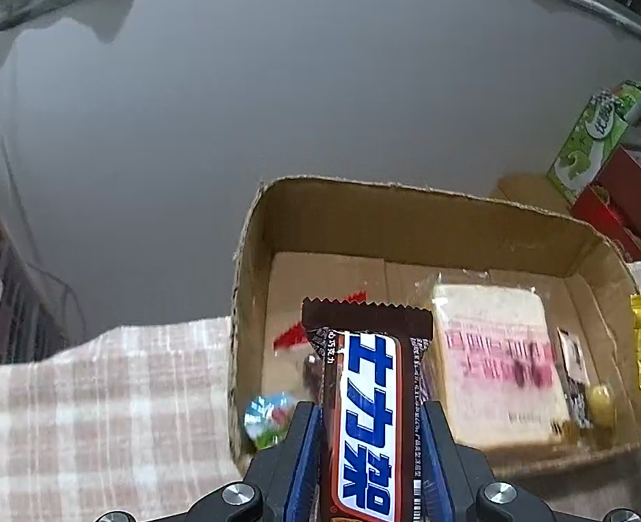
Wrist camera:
Operator: depth of pixel (544, 134)
No need to be exact.
Robot: 77 cm
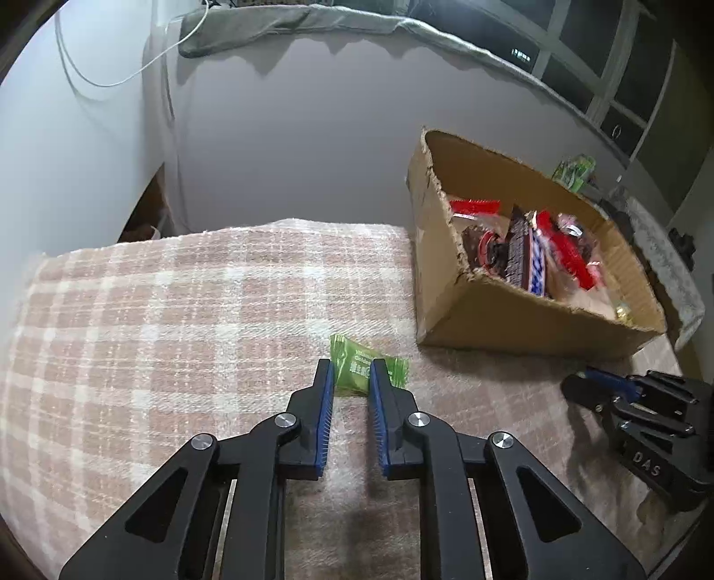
Operator: depth of pixel (448, 197)
No need to be exact.
Robot: 23 cm
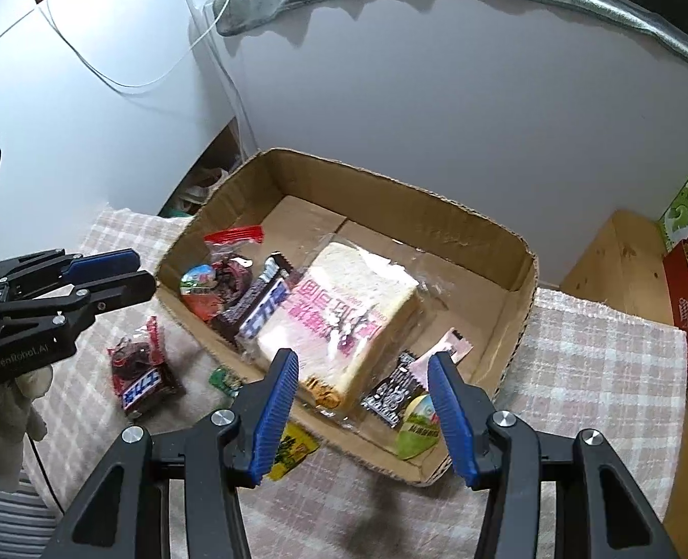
Operator: depth of pixel (146, 87)
No need to be exact.
Robot: 43 cm
